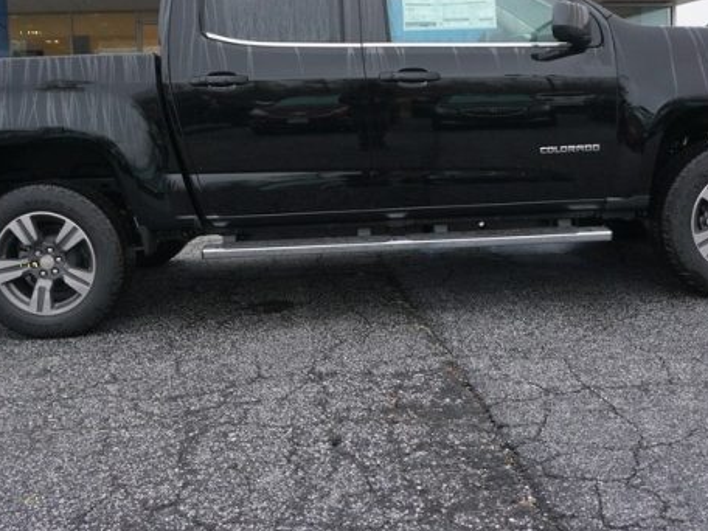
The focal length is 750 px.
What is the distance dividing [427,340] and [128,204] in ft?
5.55

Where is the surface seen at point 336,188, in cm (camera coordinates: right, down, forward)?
(-10, -41, 395)

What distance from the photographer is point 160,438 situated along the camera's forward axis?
2.87 meters

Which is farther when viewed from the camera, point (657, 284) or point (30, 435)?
point (657, 284)

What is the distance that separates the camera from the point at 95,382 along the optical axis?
342cm

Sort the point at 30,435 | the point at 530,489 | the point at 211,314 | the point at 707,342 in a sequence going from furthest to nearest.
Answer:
1. the point at 211,314
2. the point at 707,342
3. the point at 30,435
4. the point at 530,489

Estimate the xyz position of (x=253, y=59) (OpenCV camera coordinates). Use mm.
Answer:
(-522, -1070, 3810)

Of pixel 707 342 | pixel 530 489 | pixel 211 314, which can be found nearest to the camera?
pixel 530 489

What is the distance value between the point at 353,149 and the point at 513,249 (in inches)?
88.6

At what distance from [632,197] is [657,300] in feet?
2.07

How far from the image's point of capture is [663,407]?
9.90ft

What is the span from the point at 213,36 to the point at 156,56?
319 mm

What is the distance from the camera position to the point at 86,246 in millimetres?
3930

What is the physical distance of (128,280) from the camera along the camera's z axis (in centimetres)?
409

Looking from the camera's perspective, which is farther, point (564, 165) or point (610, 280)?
point (610, 280)

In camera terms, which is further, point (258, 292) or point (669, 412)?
point (258, 292)

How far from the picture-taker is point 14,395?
330cm

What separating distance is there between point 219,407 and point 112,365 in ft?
2.59

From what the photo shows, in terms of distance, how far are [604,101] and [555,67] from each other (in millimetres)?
320

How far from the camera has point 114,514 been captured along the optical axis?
238cm

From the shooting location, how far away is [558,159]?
3998mm

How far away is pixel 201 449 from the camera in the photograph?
278 centimetres

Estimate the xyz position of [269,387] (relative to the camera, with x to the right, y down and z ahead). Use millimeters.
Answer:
(-368, 520, 3312)
